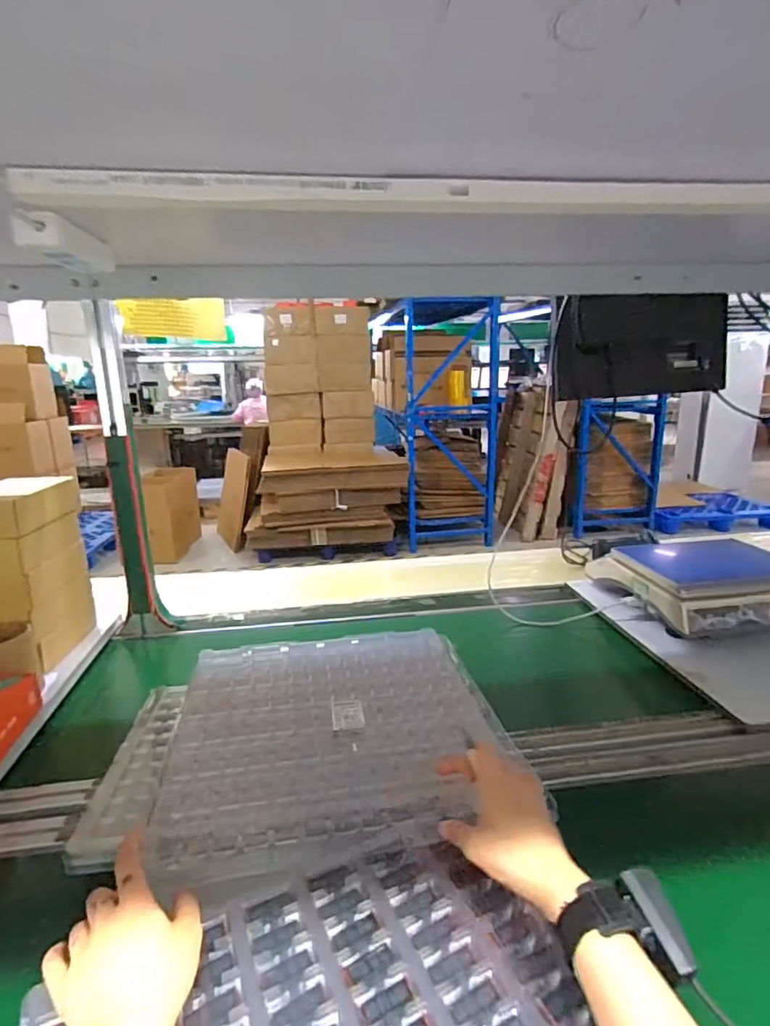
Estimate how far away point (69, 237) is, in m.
0.614
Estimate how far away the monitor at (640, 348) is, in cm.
108.9
